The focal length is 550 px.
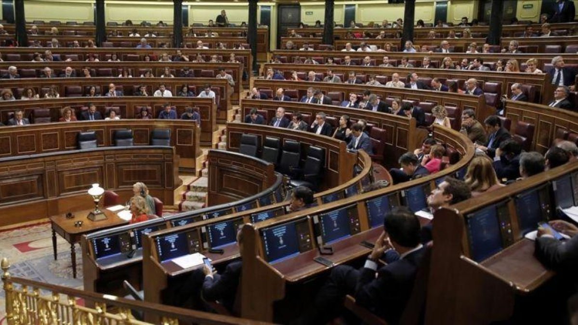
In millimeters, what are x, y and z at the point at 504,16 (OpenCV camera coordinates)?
(6856, -4652, 17438)

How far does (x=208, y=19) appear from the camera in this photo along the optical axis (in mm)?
21094

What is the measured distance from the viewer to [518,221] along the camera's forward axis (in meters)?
2.84

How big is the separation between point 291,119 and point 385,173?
3357mm

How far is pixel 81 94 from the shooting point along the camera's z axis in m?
10.8

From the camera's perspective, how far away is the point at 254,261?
293cm

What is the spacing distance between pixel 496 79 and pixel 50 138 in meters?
7.13

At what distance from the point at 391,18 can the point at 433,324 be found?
18794 mm

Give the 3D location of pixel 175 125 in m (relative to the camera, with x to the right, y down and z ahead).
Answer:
(-1.92, -0.63, 9.24)

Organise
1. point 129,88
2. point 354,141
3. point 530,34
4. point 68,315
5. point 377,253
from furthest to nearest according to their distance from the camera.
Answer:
point 530,34
point 129,88
point 354,141
point 68,315
point 377,253

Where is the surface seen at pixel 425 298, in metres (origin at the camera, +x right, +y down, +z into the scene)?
(0.63, 0.63, 2.53)

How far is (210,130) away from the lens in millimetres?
10281

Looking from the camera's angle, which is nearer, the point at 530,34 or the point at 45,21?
the point at 530,34

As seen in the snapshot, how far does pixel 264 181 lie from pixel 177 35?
917 centimetres

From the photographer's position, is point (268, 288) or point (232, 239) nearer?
point (268, 288)

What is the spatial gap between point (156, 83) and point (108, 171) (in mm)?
3414

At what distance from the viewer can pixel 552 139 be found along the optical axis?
6371 mm

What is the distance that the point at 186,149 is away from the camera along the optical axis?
932 centimetres

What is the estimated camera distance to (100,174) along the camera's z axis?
8.24 meters

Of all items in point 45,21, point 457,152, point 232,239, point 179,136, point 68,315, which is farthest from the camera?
point 45,21

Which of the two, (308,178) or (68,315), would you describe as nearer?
(68,315)

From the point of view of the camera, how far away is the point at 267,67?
495 inches

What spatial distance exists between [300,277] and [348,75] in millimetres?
8867
